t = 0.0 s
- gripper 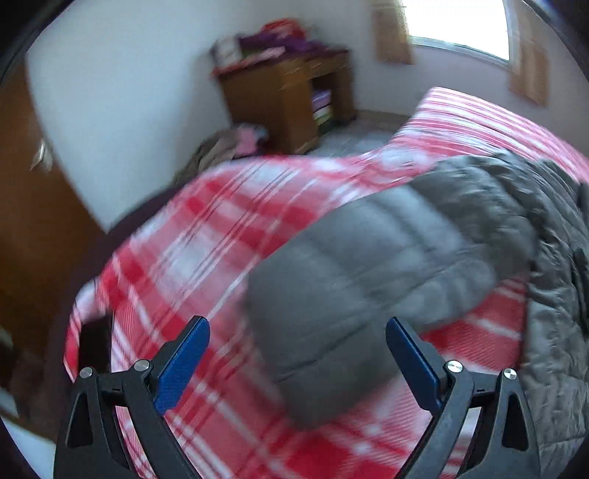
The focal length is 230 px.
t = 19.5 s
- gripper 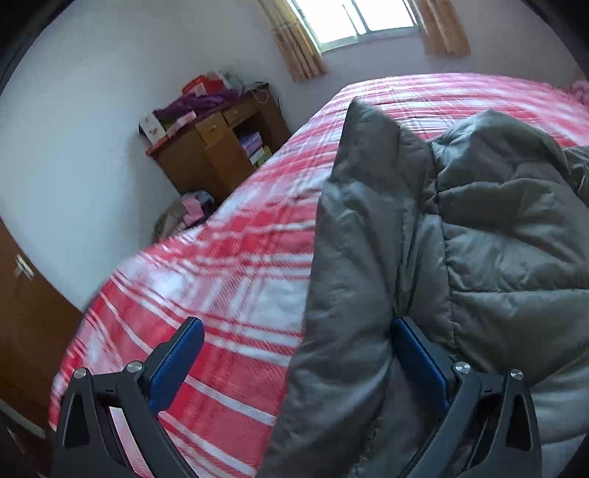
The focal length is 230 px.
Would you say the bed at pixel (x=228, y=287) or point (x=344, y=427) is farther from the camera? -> It's the bed at pixel (x=228, y=287).
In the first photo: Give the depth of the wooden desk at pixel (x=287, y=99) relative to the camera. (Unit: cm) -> I'd estimate 117.6 cm.
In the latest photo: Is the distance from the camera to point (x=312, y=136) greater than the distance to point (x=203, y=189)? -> No.
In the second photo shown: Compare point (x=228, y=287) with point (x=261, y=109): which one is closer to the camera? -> Point (x=228, y=287).
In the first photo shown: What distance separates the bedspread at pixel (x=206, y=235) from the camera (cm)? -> Close to 27.5 cm.
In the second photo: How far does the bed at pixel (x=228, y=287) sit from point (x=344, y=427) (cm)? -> Close to 15.5 cm.
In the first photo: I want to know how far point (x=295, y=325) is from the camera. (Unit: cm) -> I'd estimate 14.1 cm.
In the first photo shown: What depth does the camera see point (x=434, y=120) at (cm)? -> Point (x=434, y=120) sits about 45.9 cm away.
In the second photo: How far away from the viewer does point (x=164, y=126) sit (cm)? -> Estimated at 123.8 cm.
